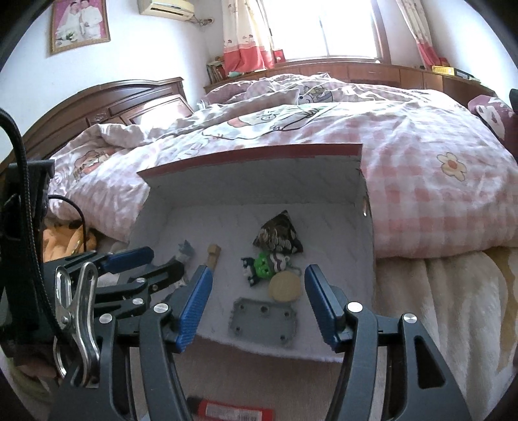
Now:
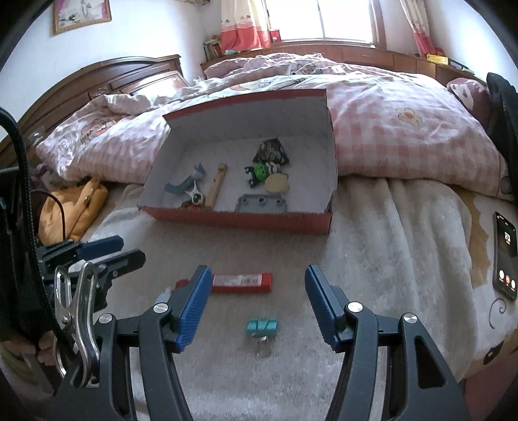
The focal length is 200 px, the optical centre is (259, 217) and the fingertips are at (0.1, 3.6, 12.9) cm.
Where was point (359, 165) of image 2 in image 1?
[395, 250]
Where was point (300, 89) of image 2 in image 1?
[320, 142]
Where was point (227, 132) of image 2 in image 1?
[220, 196]
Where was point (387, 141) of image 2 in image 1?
[432, 211]
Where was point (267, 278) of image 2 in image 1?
[268, 416]
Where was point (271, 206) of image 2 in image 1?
[277, 319]
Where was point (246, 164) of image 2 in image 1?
[244, 253]
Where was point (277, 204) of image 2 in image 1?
[286, 317]
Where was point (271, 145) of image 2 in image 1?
[278, 232]
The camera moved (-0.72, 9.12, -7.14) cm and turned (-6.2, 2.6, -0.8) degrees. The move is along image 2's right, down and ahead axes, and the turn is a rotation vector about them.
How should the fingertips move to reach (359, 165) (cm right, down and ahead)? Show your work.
Same point in image 1: (395, 250)
Lens distortion: too large to triangulate
Depth by eye ~ 25.5 cm
Right of the camera ~ 14.4 cm
Down from the camera ~ -7.5 cm
Offset = (right, down, depth) - fingertips = (14.4, -7.5, 25.5) - (0.1, 3.6, 12.9) = (14.3, -11.1, 12.6) cm
Between the fingers? no
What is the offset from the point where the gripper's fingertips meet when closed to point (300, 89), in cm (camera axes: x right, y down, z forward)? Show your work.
Same point in image 1: (320, 142)
Lens distortion: too large to triangulate
Depth by eye ~ 21.6 cm
Right of the camera ~ 5.4 cm
Down from the camera ~ -16.7 cm
Offset = (right, down, depth) - fingertips = (5.4, -16.7, 21.6) - (0.1, 3.6, 12.9) = (5.3, -20.3, 8.7) cm
Between the fingers? no
